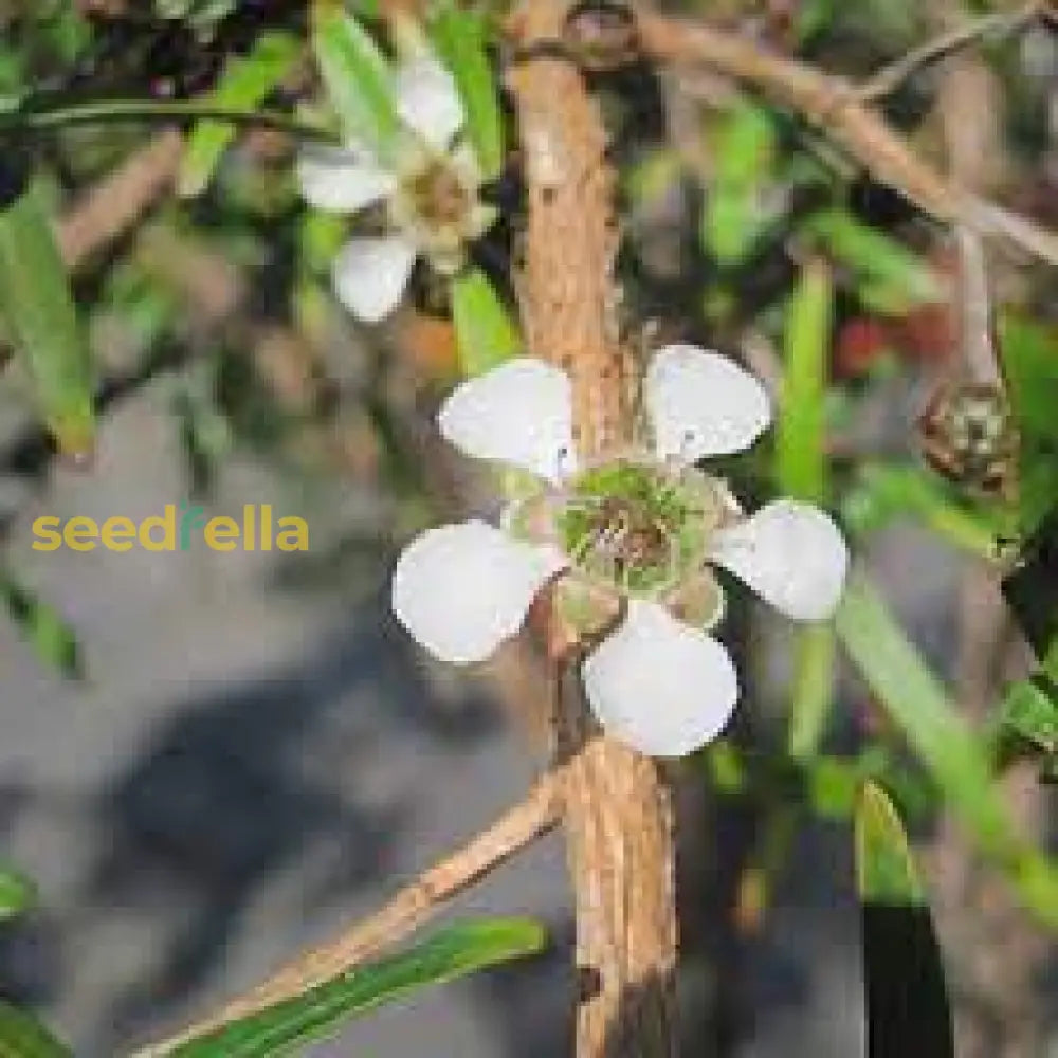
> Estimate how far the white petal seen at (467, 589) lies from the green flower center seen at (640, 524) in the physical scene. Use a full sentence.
Going straight from the green flower center seen at (640, 524) to the white petal seen at (467, 589) covers 1.0 centimetres.
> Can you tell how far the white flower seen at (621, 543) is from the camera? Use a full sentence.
The estimated depth of the white flower seen at (621, 543) from the camera is 17.7 centimetres.
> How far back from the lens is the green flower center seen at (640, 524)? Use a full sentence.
The photo places the green flower center seen at (640, 524) at a depth of 17.6 centimetres.
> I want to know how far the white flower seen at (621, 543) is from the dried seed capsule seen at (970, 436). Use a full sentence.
The straight-line distance between the white flower seen at (621, 543) and the dried seed capsule seen at (970, 436) is 1.9 centimetres.
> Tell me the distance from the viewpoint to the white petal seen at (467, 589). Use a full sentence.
The distance from the camera to the white petal seen at (467, 589) comes out to 17.1 centimetres.
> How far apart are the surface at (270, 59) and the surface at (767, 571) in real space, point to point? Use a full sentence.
Taking depth into account, the surface at (270, 59) and the surface at (767, 571) are 5.1 centimetres apart.
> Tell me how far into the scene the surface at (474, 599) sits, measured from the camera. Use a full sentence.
From the viewpoint of this photo, the surface at (474, 599) is 17.0 centimetres away.
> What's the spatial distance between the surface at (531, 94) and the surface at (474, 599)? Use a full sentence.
The distance separating the surface at (531, 94) and the surface at (474, 599) is roughly 3.8 centimetres.
